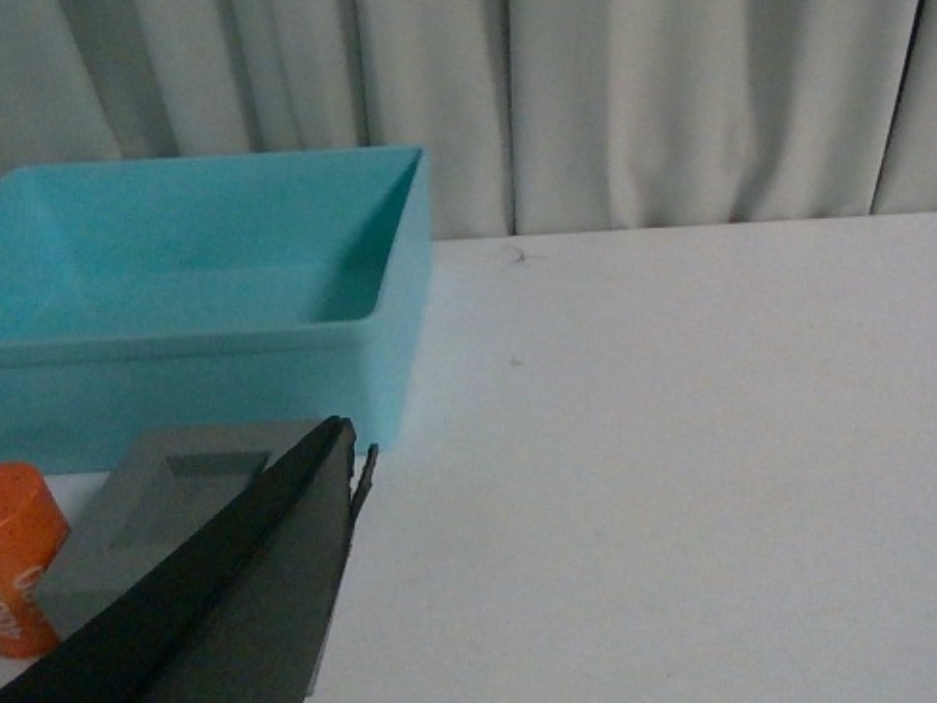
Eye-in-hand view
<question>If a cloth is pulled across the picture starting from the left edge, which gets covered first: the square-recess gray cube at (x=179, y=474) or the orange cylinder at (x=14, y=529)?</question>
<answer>The orange cylinder.</answer>
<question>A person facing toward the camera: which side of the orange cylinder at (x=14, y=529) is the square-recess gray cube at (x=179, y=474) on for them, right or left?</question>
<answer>Left.</answer>
